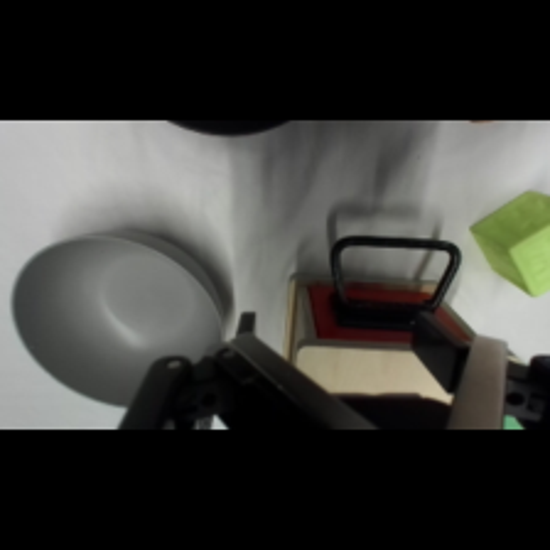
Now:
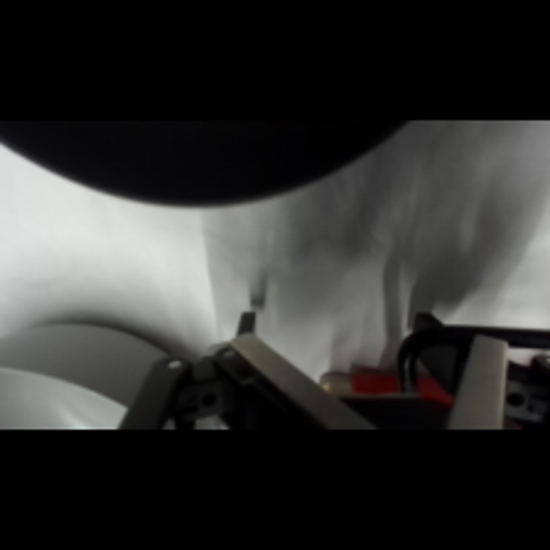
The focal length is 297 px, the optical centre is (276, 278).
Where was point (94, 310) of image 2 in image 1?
[138, 229]
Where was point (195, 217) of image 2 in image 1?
[211, 162]
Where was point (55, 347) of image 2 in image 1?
[127, 235]
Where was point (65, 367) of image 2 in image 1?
[138, 241]
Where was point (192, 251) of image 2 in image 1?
[208, 185]
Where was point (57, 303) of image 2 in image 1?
[112, 224]
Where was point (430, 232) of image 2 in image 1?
[350, 172]
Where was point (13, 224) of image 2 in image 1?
[91, 166]
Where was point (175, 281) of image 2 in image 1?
[196, 206]
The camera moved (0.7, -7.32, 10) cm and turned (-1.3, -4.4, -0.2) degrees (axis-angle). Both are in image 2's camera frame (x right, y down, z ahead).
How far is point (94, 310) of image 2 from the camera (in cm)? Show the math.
Same point in image 1: (138, 229)
Lens distortion: small
Without the rotation = (138, 229) rotated by (1.3, 4.4, 0.2) degrees = (165, 223)
Parallax in y = 223 - 310 = -87 px
Pixels from centre = 223 - 278 = -55 px
Depth = (focal length × move down - pixels from centre × move ahead) / parallax = (297 × (-7.32) - (-55) × 10) / (-87) = (-2174.04 - (-550)) / (-87) = -1624.04 / (-87) = 18.7 cm
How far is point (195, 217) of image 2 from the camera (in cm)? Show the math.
Same point in image 1: (211, 162)
Lens distortion: small
Without the rotation = (211, 162) rotated by (1.3, 4.4, 0.2) degrees = (234, 156)
Parallax in y = 156 - 217 = -61 px
Pixels from centre = 156 - 278 = -122 px
Depth = (focal length × move down - pixels from centre × move ahead) / parallax = (297 × (-7.32) - (-122) × 10) / (-61) = (-2174.04 - (-1220)) / (-61) = -954.04 / (-61) = 15.6 cm
